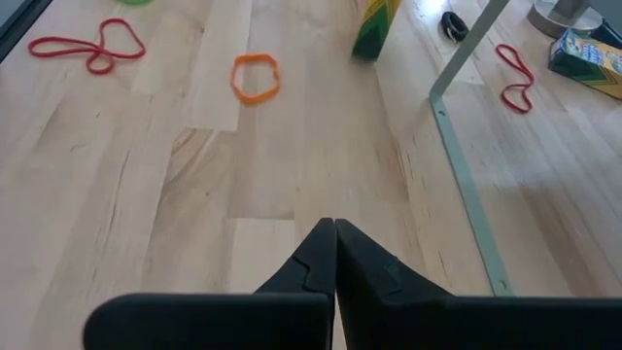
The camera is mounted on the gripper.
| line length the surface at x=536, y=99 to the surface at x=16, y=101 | 50.9 centimetres |
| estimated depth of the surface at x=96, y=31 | 29.9 centimetres |
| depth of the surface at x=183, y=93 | 27.2 centimetres |
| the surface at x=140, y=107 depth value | 25.5 centimetres |
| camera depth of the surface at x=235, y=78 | 29.5 centimetres |
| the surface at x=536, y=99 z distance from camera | 36.7 centimetres |
